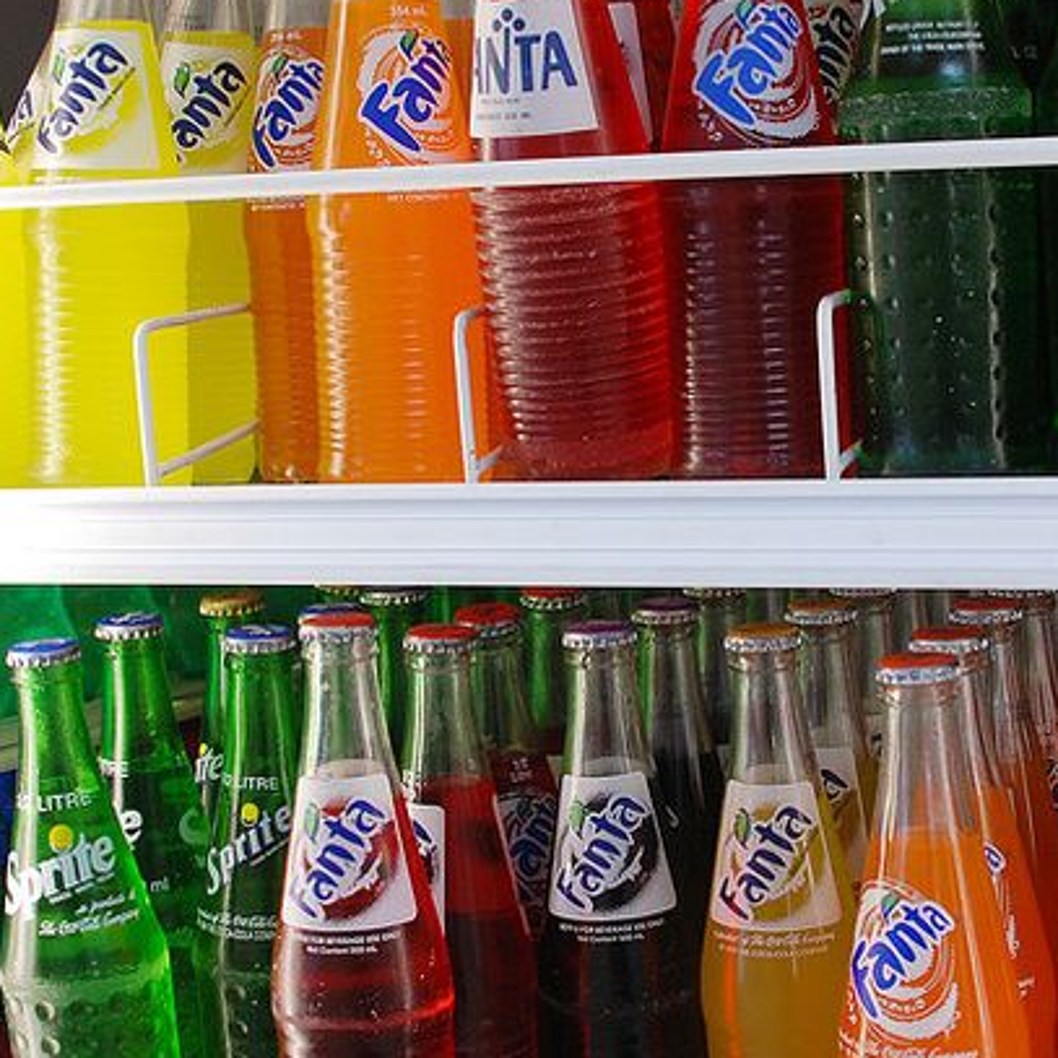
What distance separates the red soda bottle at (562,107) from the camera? 1.030 m
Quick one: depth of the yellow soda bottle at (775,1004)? 1.083 m
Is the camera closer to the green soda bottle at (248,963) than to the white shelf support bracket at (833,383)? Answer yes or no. No
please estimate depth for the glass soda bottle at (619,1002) 1.111 m
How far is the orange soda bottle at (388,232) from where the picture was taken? 1.073 m
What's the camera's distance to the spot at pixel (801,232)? 1.044 m
